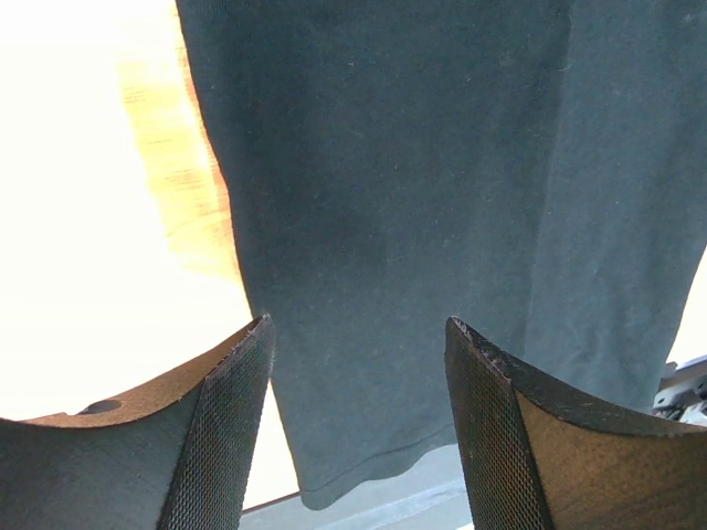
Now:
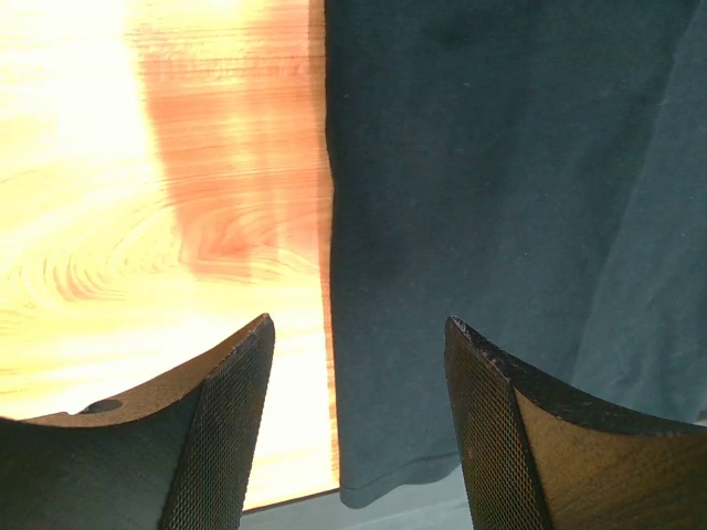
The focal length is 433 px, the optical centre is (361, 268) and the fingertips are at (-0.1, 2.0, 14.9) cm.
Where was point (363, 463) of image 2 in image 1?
[318, 464]
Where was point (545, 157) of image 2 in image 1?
[453, 134]
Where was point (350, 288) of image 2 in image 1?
[264, 287]
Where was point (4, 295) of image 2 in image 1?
out of view
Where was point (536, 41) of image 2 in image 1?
[419, 13]
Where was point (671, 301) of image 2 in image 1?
[617, 271]
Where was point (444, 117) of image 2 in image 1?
[333, 101]
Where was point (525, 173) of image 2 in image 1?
[435, 153]
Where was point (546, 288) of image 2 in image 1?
[481, 269]
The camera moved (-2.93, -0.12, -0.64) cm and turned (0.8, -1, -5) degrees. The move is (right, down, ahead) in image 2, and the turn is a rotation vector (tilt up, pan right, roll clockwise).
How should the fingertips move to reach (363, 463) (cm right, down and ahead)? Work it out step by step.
Same point in image 1: (318, 464)
Lens distortion: small
Corrected for the turn = (318, 464) rotated by (-0.8, 1, 5) degrees = (308, 467)
Disparity in x = 308 - 363 = -55 px
Pixels from centre = 308 - 361 = -53 px
Depth = (focal length * move right - pixels from centre * move ahead) / disparity = (433 * (-2.93) - (-53) * (-0.64)) / (-55) = (-1268.69 - 33.92) / (-55) = -1302.61 / (-55) = 23.7 cm
Right of the camera: about 0.2 cm
Down from the camera: about 10.8 cm
From the fingertips = (right, down, depth) - fingertips = (0.2, 10.8, 23.7) - (-0.1, 2.0, 14.9) = (0.3, 8.8, 8.8) cm
Is that point where the fingertips would close? no
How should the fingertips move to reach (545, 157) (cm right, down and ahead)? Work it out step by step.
Same point in image 1: (453, 134)
Lens distortion: small
Corrected for the turn = (453, 134) rotated by (-0.8, 1, 5) degrees = (472, 149)
Disparity in x = 472 - 545 = -73 px
Pixels from centre = 472 - 361 = 111 px
Depth = (focal length * move right - pixels from centre * move ahead) / disparity = (433 * (-2.93) - 111 * (-0.64)) / (-73) = (-1268.69 - (-71.04)) / (-73) = -1197.65 / (-73) = 16.4 cm
Right of the camera = (x - centre x) * depth / focal length = (545 - 361) * 16.4 / 433 = 7.0 cm
Down from the camera = (y - centre y) * depth / focal length = (157 - 268) * 16.4 / 433 = -4.2 cm
From the fingertips = (right, down, depth) - fingertips = (7.0, -4.2, 16.4) - (-0.1, 2.0, 14.9) = (7.1, -6.2, 1.5) cm
Is that point where the fingertips would close? no
